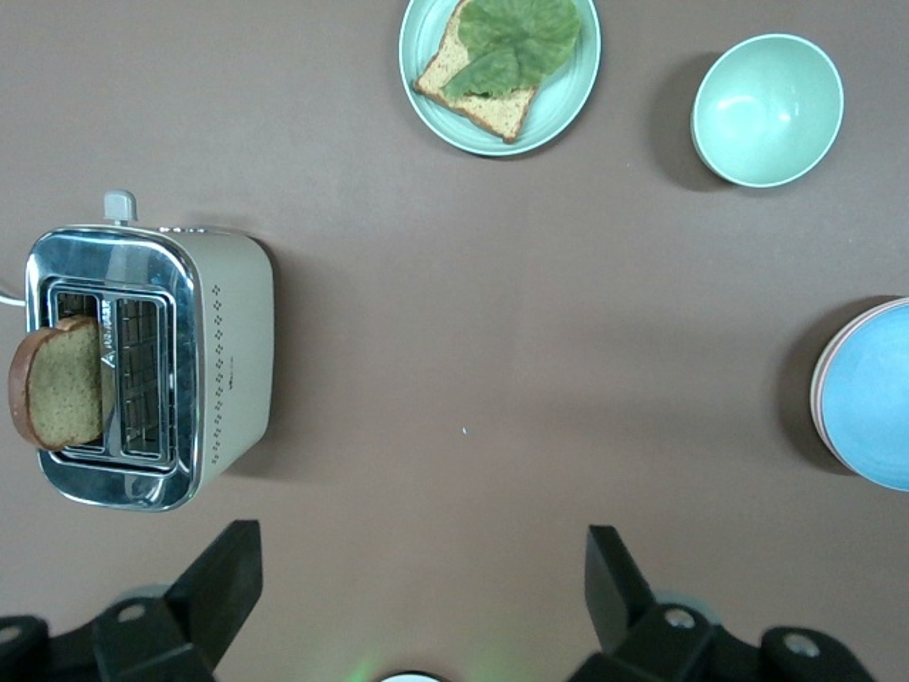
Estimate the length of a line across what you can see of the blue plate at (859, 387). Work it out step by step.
Physical size ~ 16.8 cm
Opposite edges: (859, 316), (859, 473)
Size in the image = 473 - 316 = 157 px
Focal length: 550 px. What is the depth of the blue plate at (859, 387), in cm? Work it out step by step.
Distance from the camera = focal length * physical size / size in the image = 550 * 16.8 / 157 = 58.9 cm
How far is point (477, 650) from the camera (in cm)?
69.1
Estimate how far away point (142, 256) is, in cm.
44.6
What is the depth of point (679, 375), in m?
0.61
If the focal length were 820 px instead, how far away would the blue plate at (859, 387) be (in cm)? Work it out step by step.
Distance from the camera = focal length * physical size / size in the image = 820 * 16.8 / 157 = 87.7 cm
